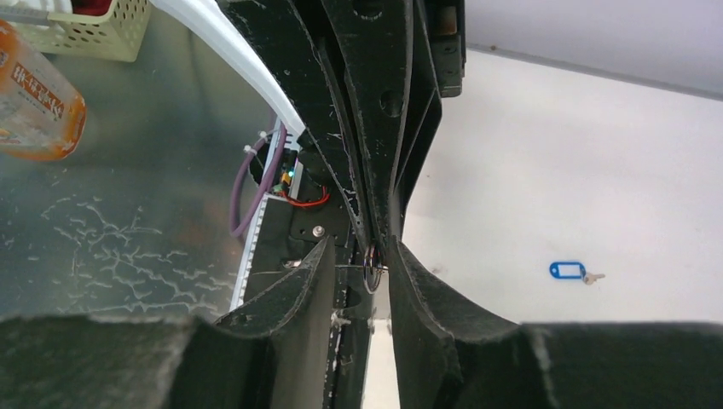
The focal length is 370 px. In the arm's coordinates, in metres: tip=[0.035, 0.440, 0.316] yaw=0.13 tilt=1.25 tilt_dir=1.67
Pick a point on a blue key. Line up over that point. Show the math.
Blue key: at (567, 270)
Going straight down, the gripper lands at: (359, 249)
Offset right in the picture ≈ 0.302 m
Offset up in the picture ≈ 0.050 m (measured parallel to the ground, though from here the point appears below the landing spot)
Picture right, in the arm's axes = (cos(yaw), sin(yaw)) = (cos(0.13), sin(0.13)) = (0.992, 0.130)
Picture up, in the arm's axes = (-sin(yaw), cos(yaw)) = (-0.130, 0.992)
Move = offset right × picture right + offset up × picture up = 0.302 × (0.992, 0.130) + 0.050 × (-0.130, 0.992) = (0.293, 0.089) m
Target = tip + move = (0.035, 0.440) + (0.293, 0.089) = (0.328, 0.529) m
Length of the move = √(0.293² + 0.089²) = 0.306 m
Lined up to begin with (within 0.02 m)? 0.306 ≥ 0.02, so no
